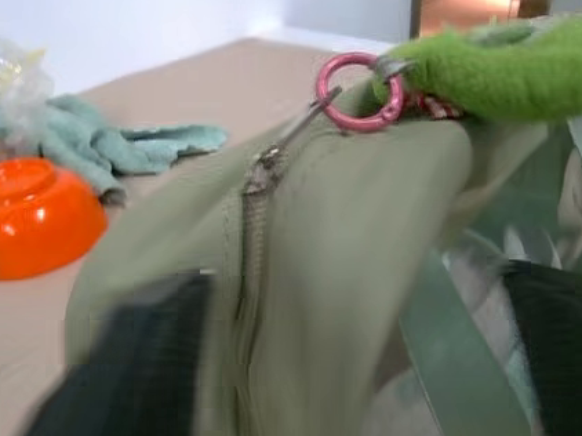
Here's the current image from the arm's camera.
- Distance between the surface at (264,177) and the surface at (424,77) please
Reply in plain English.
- Around 4.3 cm.
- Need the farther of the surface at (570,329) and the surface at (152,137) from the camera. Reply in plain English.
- The surface at (152,137) is the more distant one.
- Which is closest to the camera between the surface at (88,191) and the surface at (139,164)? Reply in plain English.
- The surface at (88,191) is closest.
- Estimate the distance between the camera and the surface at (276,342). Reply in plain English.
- 11.4 cm from the camera.
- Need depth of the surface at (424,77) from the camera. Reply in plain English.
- I'd estimate 12.3 cm.
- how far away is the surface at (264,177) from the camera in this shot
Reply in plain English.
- I'd estimate 11.9 cm.
